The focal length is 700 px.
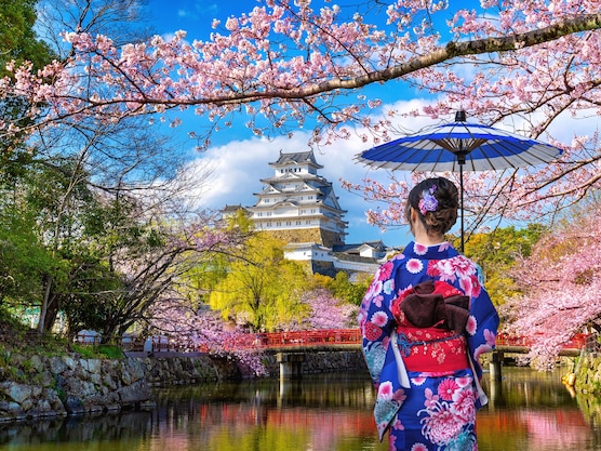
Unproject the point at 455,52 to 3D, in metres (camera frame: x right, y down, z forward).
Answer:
(0.86, -0.96, 3.87)

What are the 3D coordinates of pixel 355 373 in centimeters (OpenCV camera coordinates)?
(217, 589, 2775)

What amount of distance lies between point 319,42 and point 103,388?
8435 mm

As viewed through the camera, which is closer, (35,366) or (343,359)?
(35,366)

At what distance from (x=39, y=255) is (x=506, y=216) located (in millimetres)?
7070

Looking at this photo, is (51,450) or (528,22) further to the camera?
(51,450)

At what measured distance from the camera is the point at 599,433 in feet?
29.1

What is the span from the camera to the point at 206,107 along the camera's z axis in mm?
5724

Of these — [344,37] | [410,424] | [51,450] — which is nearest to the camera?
[410,424]

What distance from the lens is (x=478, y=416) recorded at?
11268 millimetres

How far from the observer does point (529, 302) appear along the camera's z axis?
1629cm

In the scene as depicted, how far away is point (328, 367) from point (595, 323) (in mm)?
16631

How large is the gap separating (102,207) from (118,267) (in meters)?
1.36

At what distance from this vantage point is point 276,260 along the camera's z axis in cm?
2521

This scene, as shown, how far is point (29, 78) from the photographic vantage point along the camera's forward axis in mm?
5972

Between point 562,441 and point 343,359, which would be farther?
point 343,359

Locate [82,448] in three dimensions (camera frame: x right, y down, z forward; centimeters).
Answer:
(-240, 245, 765)

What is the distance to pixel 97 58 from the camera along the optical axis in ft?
18.7

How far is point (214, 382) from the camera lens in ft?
71.8

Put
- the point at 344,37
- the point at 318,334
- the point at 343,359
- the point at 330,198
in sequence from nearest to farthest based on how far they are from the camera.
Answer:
the point at 344,37, the point at 318,334, the point at 343,359, the point at 330,198

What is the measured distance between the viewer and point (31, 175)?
12.1 m

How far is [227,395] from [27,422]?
6854 millimetres

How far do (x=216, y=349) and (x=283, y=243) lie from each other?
6855 mm
